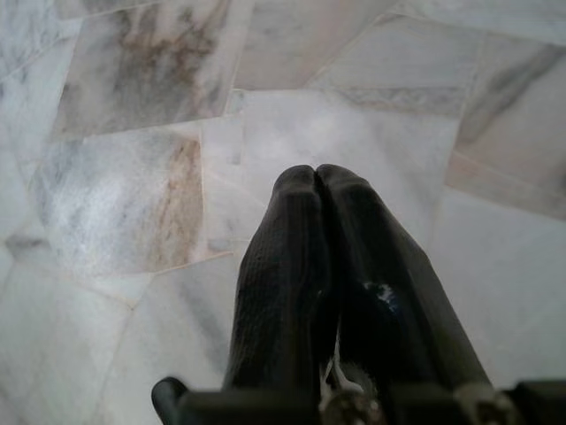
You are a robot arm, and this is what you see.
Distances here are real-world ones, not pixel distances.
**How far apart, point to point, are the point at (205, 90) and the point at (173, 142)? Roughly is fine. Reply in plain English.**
I get 13 cm.

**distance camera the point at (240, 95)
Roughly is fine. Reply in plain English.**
Estimated at 76 cm.

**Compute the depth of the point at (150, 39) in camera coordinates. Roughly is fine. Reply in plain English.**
Roughly 84 cm.

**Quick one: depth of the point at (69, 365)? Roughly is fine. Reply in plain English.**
Roughly 74 cm.

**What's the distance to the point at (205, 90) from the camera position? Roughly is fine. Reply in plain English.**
Somewhere near 78 cm.

